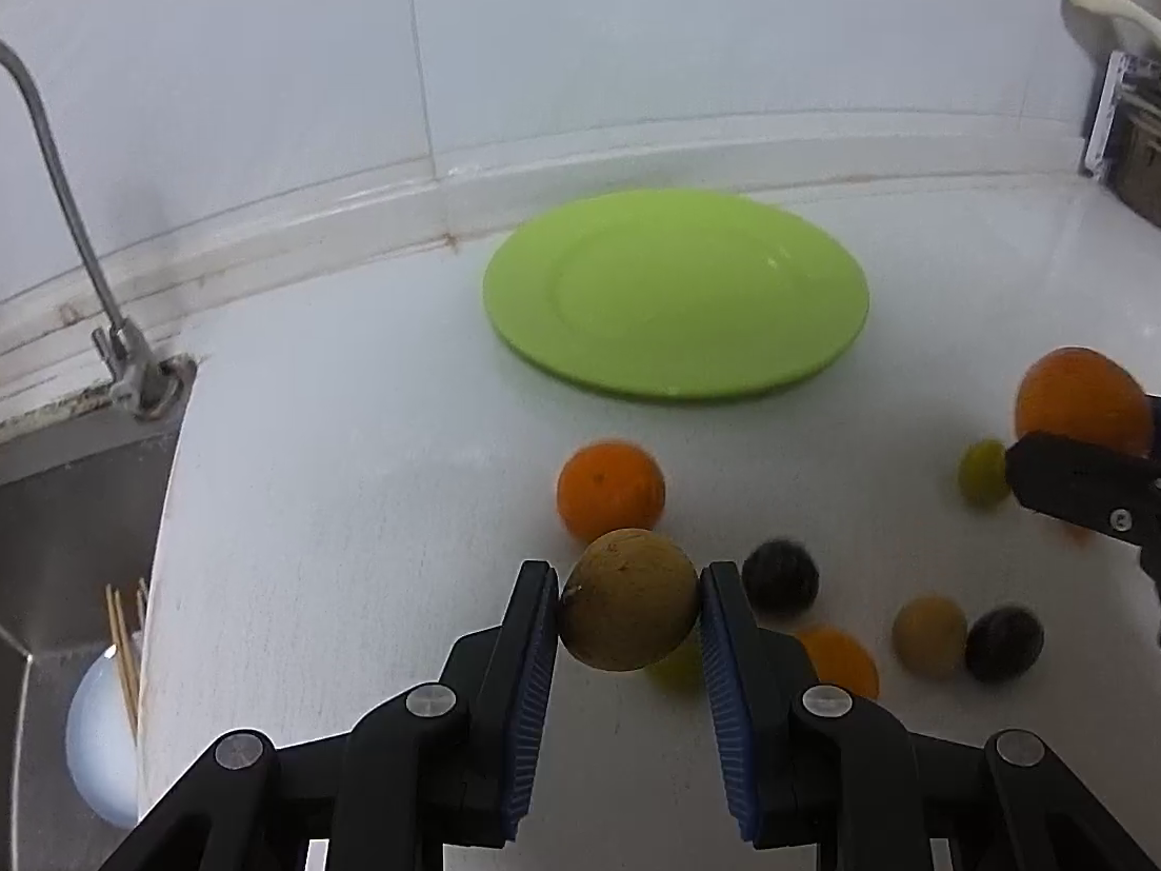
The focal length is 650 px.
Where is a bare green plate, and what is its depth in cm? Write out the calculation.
Position in the image: (678, 294)
Endpoints: (481, 295), (869, 295)
Size in the image = 869 - 481 = 388 px
Actual size ~ 21.4 cm
Depth = focal length * actual size / size in the image = 650 * 21.4 / 388 = 35.9 cm
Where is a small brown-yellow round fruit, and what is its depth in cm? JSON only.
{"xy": [627, 613], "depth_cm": 10.9}
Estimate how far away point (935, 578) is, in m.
0.23
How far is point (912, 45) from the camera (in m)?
0.45
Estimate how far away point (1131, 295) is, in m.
0.39
